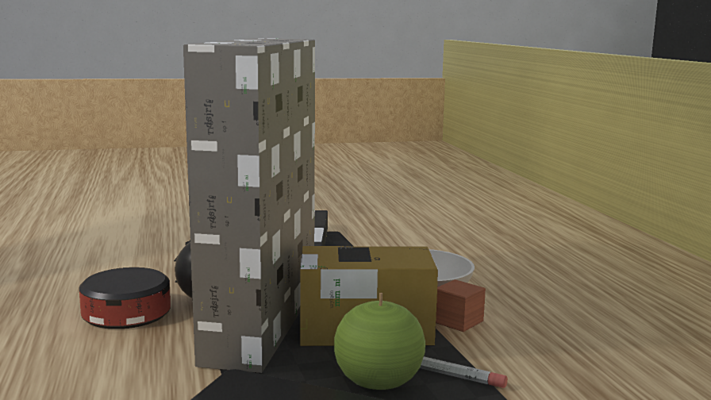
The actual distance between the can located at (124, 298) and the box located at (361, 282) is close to 223 mm.
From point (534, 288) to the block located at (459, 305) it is 158 mm.
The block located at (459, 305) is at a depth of 704 mm.
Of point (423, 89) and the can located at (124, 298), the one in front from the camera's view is the can located at (124, 298).
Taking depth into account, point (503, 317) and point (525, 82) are 743 mm apart.
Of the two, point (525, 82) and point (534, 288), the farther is point (525, 82).
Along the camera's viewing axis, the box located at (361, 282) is 657 mm out.
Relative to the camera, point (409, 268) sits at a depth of 656 mm.
